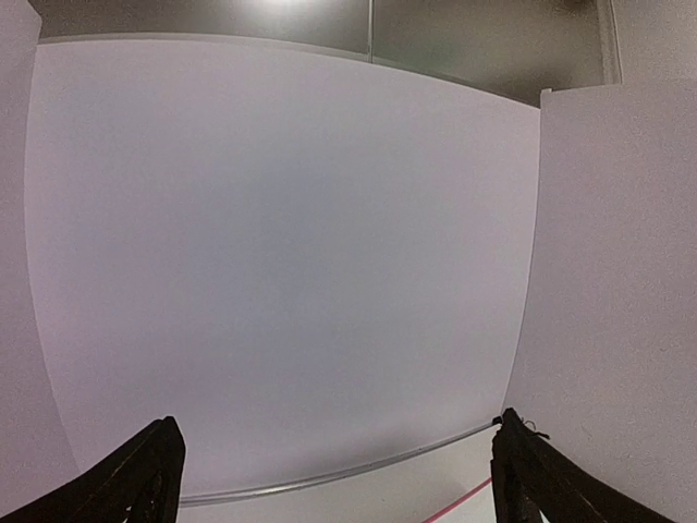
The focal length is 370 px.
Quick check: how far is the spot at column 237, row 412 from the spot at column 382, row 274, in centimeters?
roughly 40.4 cm
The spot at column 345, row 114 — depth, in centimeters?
roughly 65.0 cm
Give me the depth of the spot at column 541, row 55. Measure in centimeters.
roughly 89.8 cm
